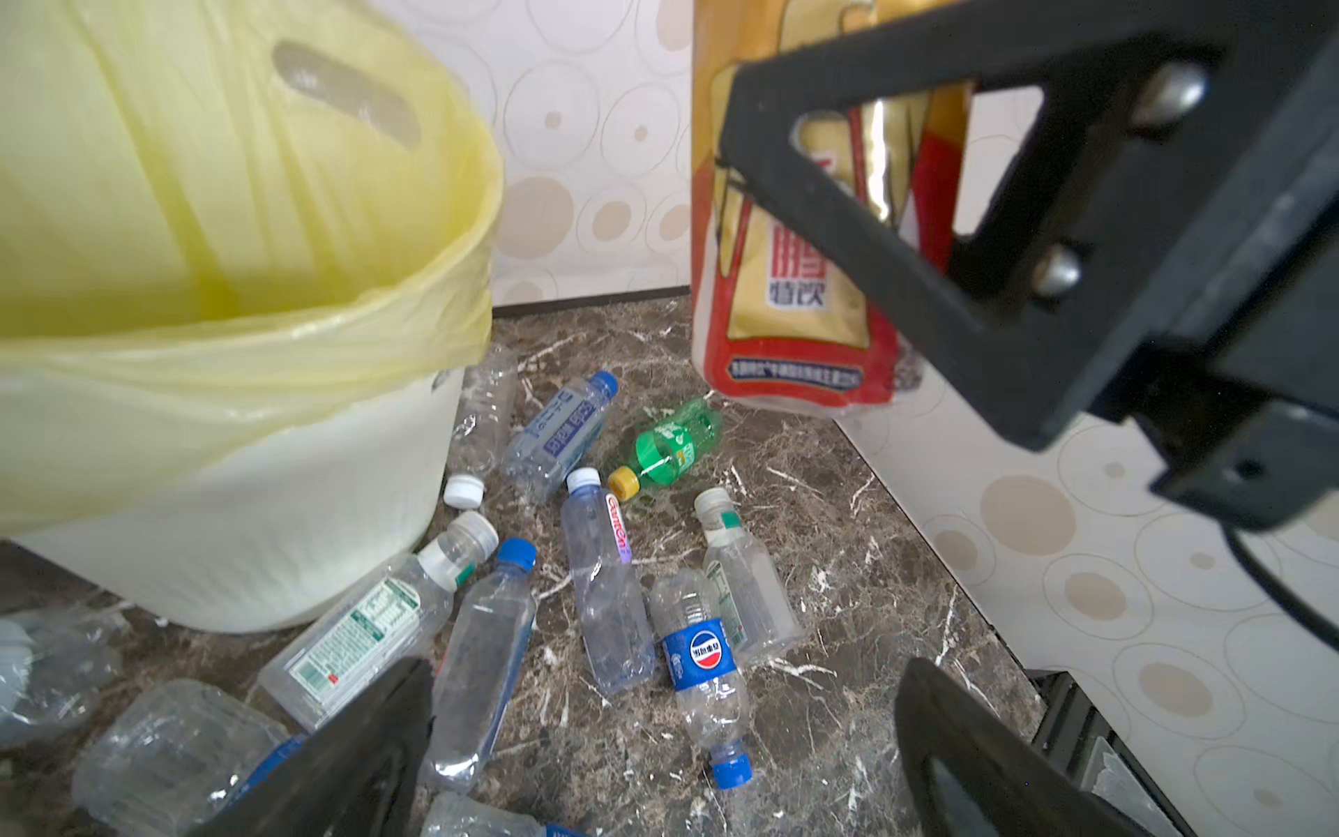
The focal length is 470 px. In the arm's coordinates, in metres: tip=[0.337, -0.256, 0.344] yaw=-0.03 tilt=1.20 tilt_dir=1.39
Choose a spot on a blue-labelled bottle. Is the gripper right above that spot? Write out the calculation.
Blue-labelled bottle: at (560, 434)
Where the gripper would land: (483, 802)
Gap right in the picture ~ 0.004 m
Gap up in the picture ~ 0.260 m
Picture right, in the arm's axes = (cos(yaw), sin(yaw)) = (cos(-0.03), sin(-0.03)) = (1.000, -0.030)
Picture up, in the arm's axes = (-sin(yaw), cos(yaw)) = (0.030, 1.000)
Move = gap right * picture right + gap up * picture up = 0.004 * (1.000, -0.030) + 0.260 * (0.030, 1.000) = (0.012, 0.260) m
Goal = tip + move = (0.337, -0.256) + (0.012, 0.260) = (0.349, 0.004) m
Distance to move = sqrt(0.012**2 + 0.260**2) = 0.260 m
Lined up (within 0.02 m)? 0.260 >= 0.02, so no
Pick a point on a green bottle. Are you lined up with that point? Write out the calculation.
Green bottle: at (667, 448)
Where the gripper would land: (483, 802)
Gap right in the picture ~ 0.117 m
Gap up in the picture ~ 0.276 m
Picture right, in the arm's axes = (cos(yaw), sin(yaw)) = (cos(-0.03), sin(-0.03)) = (1.000, -0.030)
Picture up, in the arm's axes = (-sin(yaw), cos(yaw)) = (0.030, 1.000)
Move = gap right * picture right + gap up * picture up = 0.117 * (1.000, -0.030) + 0.276 * (0.030, 1.000) = (0.125, 0.272) m
Goal = tip + move = (0.337, -0.256) + (0.125, 0.272) = (0.462, 0.016) m
Distance to move = sqrt(0.125**2 + 0.272**2) = 0.299 m
Lined up (within 0.02 m)? 0.299 >= 0.02, so no
